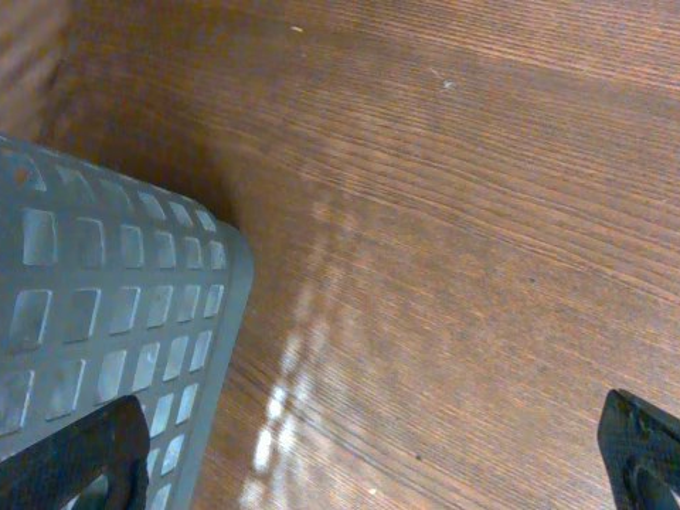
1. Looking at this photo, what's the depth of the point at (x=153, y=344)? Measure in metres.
Around 0.263 metres
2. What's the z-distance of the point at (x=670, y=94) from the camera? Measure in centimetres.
Around 23.0 centimetres
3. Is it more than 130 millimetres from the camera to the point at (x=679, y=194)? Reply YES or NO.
YES
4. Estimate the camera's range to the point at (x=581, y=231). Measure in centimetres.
Around 24.8 centimetres
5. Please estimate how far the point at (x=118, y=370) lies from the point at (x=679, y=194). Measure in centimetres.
Around 30.4 centimetres
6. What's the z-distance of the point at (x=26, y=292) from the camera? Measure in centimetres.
Around 18.5 centimetres
